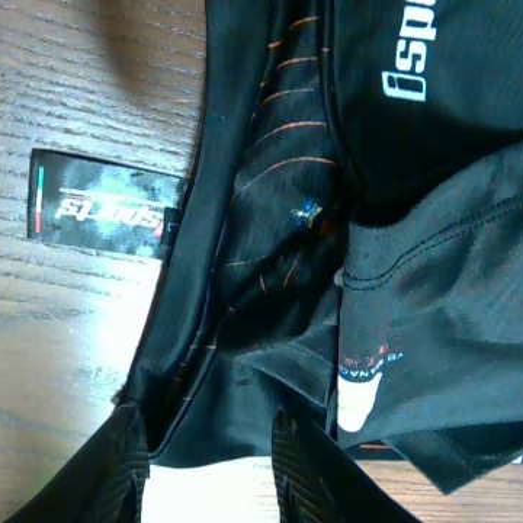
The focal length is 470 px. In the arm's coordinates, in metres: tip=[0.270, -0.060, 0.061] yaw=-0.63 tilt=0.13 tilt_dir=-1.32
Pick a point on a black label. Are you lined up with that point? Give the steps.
Black label: at (106, 205)
Going straight down, the gripper lands at: (185, 250)
Offset right in the picture ≈ -0.023 m
Offset up in the picture ≈ 0.017 m
Picture right, in the arm's axes = (cos(yaw), sin(yaw)) = (cos(-0.63), sin(-0.63)) = (0.808, -0.589)
Picture up, in the arm's axes = (-sin(yaw), cos(yaw)) = (0.589, 0.808)
Move = offset right · picture right + offset up · picture up = -0.023 · (0.808, -0.589) + 0.017 · (0.589, 0.808) = (-0.009, 0.027) m
Target = tip + move = (0.270, -0.060) + (-0.009, 0.027) = (0.261, -0.033) m
Length of the move = √((-0.009)² + 0.027²) = 0.028 m
Lined up (within 0.02 m)? 0.028 ≥ 0.02, so no
